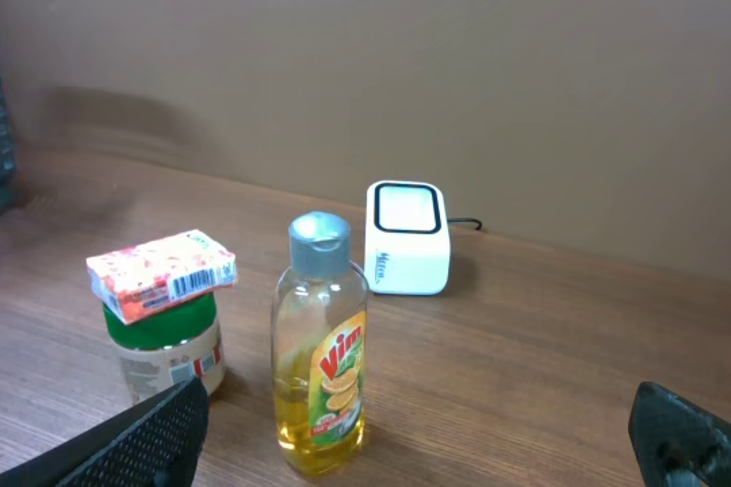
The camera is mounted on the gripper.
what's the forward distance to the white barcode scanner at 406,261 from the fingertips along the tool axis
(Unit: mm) 334 mm
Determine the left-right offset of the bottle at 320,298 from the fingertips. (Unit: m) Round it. 0.05 m to the left
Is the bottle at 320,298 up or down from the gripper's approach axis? down
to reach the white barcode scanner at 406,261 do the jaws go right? nope
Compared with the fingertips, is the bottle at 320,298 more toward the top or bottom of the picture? top
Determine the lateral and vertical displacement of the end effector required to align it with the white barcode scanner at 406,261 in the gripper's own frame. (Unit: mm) 15 mm to the left; 136 mm down
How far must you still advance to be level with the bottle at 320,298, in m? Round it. 0.12 m
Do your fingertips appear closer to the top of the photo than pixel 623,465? yep
